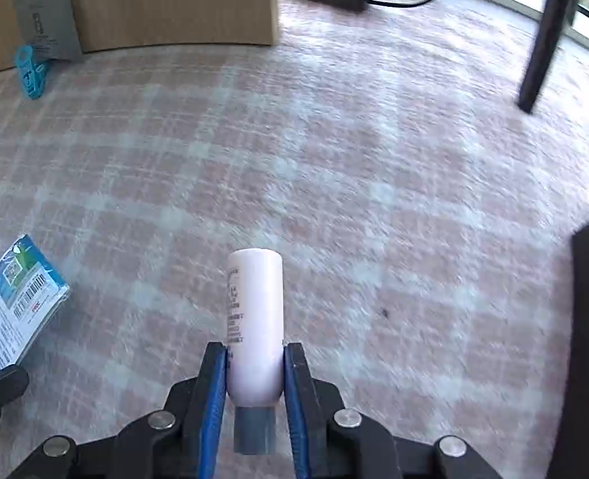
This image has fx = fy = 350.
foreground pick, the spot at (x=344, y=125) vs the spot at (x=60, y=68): The spot at (x=344, y=125)
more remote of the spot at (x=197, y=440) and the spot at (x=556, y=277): The spot at (x=556, y=277)
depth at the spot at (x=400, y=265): 0.17m
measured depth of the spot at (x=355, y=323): 0.16m
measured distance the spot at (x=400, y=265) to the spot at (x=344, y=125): 0.09m
